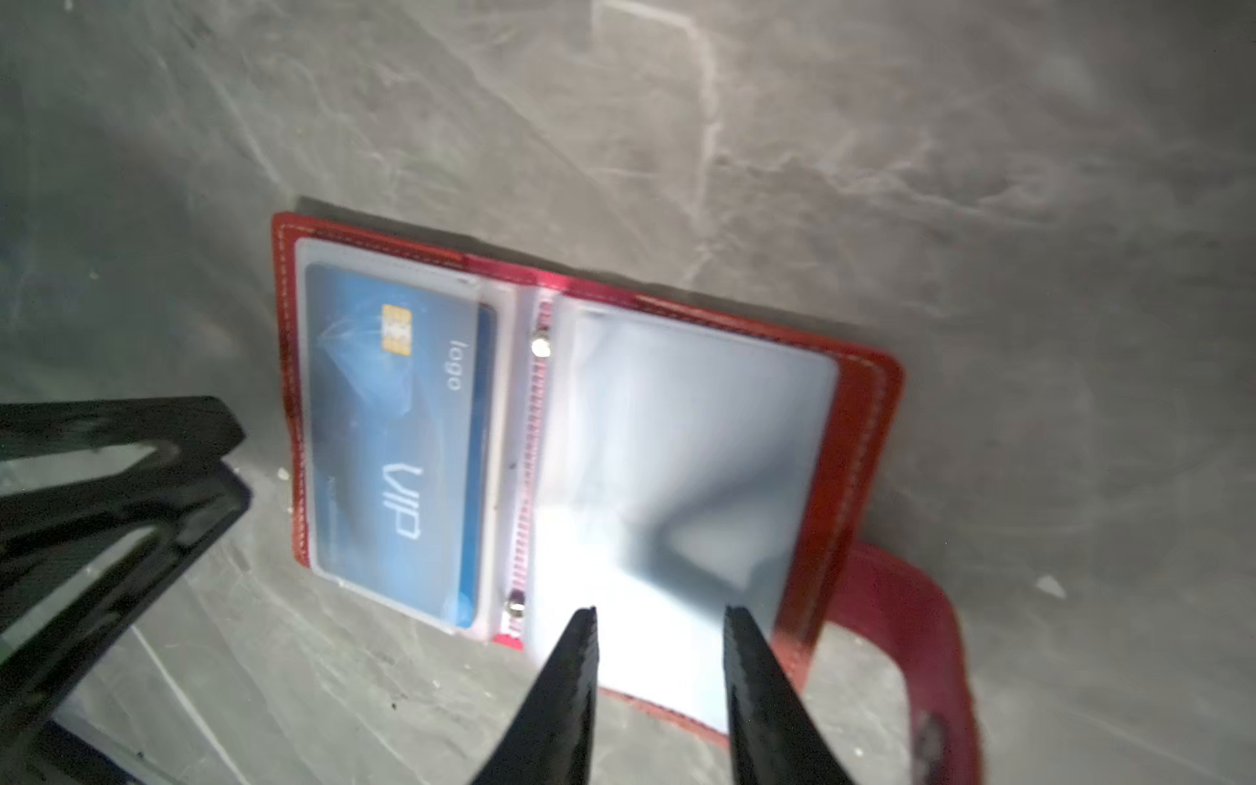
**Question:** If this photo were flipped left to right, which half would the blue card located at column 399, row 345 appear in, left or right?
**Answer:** Right

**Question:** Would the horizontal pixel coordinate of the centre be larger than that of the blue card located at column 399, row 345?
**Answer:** Yes

